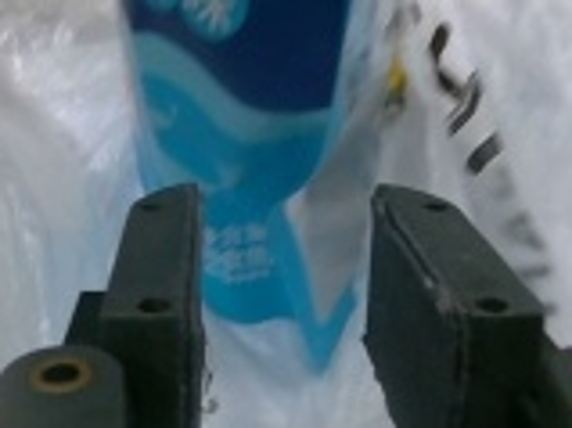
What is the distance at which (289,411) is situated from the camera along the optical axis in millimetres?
186

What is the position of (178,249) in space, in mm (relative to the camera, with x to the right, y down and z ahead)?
(-13, 4, 91)

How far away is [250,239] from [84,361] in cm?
10.5

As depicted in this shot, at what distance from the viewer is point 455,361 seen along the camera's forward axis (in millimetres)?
78

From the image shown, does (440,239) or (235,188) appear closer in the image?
(440,239)

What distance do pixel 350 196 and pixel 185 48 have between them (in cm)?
5.1

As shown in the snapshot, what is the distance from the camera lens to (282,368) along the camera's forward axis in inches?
7.65

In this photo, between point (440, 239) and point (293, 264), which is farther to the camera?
point (293, 264)

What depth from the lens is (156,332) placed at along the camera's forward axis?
7.7 centimetres

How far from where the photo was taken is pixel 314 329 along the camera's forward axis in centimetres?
19.0

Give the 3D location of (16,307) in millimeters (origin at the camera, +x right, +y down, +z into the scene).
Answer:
(-76, 26, 215)

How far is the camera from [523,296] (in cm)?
8.0

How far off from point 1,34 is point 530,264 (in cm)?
22.5

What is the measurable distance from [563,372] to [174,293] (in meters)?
0.038

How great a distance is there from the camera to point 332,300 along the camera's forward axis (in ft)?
0.627

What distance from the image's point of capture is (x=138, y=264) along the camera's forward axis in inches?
3.45

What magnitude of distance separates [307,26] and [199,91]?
3.2cm

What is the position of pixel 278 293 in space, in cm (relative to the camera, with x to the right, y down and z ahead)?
(-0.2, 1.9, 18.9)

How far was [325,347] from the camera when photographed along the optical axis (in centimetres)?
19.4
